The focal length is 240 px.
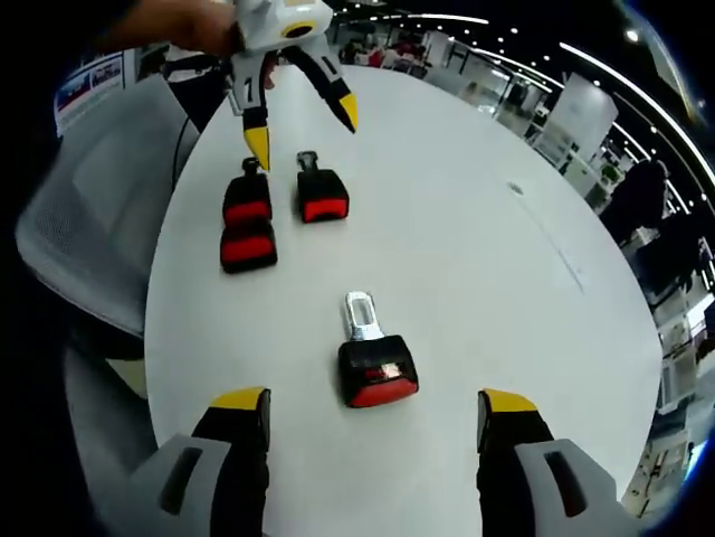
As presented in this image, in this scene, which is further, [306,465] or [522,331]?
[522,331]

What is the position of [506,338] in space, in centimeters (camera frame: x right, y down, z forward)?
(14.9, 6.4, 21.0)

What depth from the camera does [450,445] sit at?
0.146 m

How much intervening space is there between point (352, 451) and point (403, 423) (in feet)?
0.146

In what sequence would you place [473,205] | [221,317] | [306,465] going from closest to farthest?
[306,465], [221,317], [473,205]

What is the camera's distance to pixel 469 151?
18.41 inches

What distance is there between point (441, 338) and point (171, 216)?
1.114 feet

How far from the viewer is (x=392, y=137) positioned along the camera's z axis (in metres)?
0.417

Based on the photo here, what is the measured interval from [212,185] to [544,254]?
1.687 ft

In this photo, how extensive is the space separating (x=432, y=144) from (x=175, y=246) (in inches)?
19.38

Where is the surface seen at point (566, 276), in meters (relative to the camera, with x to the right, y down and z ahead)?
(0.344, -0.001, 0.293)

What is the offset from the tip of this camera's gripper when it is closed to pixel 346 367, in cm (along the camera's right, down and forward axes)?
(-1.6, -0.1, 2.5)

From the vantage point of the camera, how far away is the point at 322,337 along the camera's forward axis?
18.2 centimetres

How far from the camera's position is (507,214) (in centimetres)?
34.0

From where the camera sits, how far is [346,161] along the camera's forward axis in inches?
12.98

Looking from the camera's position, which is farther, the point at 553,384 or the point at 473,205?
the point at 473,205

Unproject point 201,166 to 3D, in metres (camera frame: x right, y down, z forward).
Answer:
(-0.258, -0.177, 0.281)

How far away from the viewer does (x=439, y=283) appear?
0.232 meters

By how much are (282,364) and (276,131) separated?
0.412m

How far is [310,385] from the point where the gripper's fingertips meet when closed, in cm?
5.8

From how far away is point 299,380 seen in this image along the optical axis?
15.9 centimetres

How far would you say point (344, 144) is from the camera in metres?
0.361

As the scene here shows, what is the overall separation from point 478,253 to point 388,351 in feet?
0.608

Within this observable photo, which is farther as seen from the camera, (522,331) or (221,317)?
(522,331)

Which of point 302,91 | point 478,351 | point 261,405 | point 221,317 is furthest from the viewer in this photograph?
point 302,91

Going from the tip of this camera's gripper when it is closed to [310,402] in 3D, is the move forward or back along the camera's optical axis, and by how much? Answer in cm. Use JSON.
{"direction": "forward", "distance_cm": 2.7}

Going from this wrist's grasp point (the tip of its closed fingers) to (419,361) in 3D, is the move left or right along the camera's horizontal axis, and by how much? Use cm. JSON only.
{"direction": "right", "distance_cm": 4.2}
